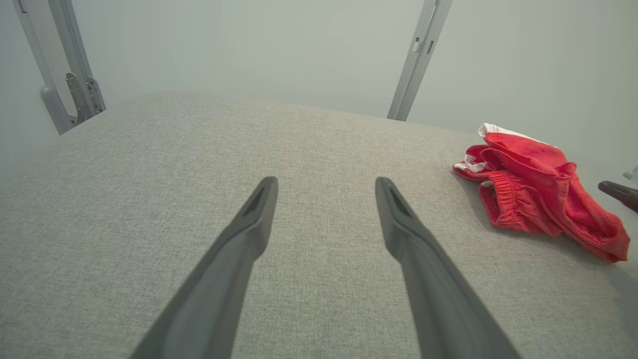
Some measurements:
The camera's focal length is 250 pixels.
- Estimate the distance between the camera and the point at (519, 150). Answer in millimeters. No need to be exact. Say it as you would aloud.
- two hundred sixty-eight millimetres
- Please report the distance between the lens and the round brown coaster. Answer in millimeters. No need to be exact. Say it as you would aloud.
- not in the image
- Can the camera see the garment right now?
- yes
